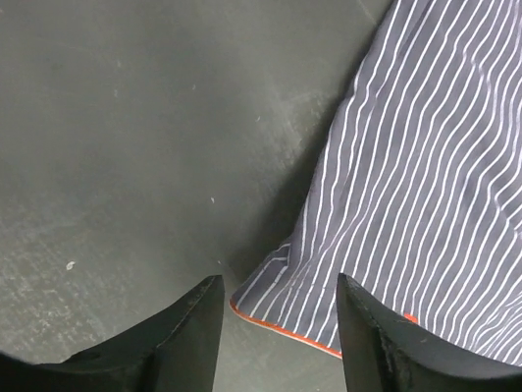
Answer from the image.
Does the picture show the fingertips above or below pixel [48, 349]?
Above
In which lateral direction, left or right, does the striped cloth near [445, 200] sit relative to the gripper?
Right
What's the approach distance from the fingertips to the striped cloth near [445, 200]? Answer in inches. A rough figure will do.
Approx. 2 in
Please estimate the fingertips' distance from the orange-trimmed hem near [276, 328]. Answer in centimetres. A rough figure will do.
Approx. 4 cm
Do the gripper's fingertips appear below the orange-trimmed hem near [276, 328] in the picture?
No
